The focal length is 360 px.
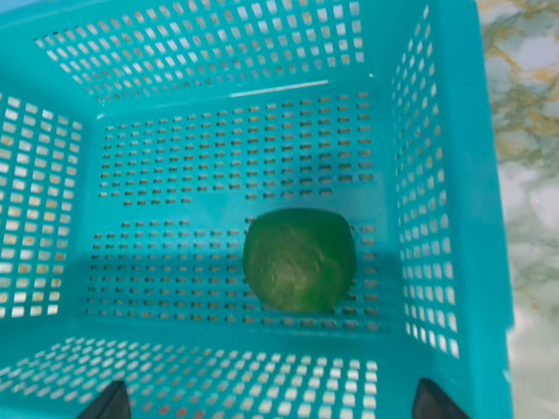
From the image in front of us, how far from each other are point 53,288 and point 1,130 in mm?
132

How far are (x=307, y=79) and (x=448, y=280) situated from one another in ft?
0.618

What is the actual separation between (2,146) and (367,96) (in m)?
0.300

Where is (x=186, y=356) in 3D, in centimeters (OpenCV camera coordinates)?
(-6.4, 9.3, 24.6)

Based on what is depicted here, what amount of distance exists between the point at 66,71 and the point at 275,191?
209 mm

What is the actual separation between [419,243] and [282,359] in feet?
0.360

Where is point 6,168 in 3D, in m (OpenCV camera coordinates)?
(-0.229, -0.033, 0.288)

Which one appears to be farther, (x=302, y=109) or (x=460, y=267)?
(x=302, y=109)

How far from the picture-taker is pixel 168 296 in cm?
29.7

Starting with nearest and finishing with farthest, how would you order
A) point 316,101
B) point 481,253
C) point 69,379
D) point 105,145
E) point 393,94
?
point 481,253
point 69,379
point 393,94
point 316,101
point 105,145

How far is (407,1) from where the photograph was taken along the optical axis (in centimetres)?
21.7

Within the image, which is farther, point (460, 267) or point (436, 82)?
point (436, 82)

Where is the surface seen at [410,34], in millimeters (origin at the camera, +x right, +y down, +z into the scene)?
(79, -100, 220)

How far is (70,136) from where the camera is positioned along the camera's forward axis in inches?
13.10

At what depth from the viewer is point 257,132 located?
0.997 ft

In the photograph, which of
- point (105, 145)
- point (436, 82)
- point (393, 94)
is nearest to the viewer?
point (436, 82)

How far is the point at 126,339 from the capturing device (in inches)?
10.86

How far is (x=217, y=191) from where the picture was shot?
304 millimetres

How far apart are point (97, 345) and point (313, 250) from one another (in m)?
0.183

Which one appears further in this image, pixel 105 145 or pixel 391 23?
pixel 105 145

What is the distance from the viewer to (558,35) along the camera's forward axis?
0.862 feet

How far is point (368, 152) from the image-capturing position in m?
0.279

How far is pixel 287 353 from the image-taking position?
0.797ft
